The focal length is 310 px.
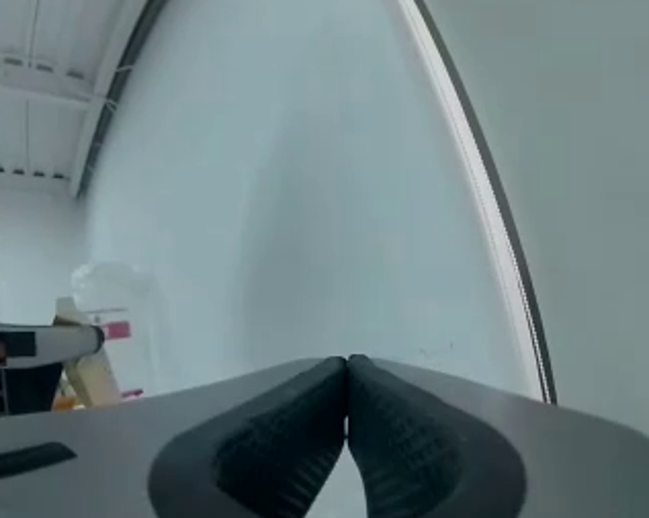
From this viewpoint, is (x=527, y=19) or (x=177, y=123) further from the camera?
(x=177, y=123)

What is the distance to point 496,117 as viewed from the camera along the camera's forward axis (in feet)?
1.371

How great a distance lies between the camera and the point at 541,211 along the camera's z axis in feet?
1.276

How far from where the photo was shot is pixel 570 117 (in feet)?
1.136

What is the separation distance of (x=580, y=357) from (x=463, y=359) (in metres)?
0.217

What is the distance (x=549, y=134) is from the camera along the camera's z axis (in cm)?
36.9

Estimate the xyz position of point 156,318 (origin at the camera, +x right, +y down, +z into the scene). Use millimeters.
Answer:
(-584, 220, 1031)

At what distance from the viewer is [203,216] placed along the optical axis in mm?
741

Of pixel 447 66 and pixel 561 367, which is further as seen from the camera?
pixel 447 66

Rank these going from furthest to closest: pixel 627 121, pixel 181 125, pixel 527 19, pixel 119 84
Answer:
pixel 119 84
pixel 181 125
pixel 527 19
pixel 627 121

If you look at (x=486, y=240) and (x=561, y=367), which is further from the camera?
(x=561, y=367)

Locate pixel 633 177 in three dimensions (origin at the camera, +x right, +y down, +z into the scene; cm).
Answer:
(42.4, -9.4, 29.9)

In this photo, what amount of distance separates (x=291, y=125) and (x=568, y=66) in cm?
46.9

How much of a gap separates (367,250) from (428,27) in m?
0.464

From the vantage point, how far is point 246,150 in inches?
23.60

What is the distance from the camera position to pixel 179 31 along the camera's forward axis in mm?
998

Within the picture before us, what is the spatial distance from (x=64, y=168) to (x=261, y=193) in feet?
10.878

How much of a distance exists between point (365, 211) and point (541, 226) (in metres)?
0.264

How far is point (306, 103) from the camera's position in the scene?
47.3cm

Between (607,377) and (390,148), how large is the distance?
0.452 metres

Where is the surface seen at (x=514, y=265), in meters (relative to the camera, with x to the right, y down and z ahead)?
(0.285, 0.017, 0.421)

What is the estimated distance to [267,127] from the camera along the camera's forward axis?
0.550 metres

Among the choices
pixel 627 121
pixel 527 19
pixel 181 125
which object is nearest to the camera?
pixel 627 121
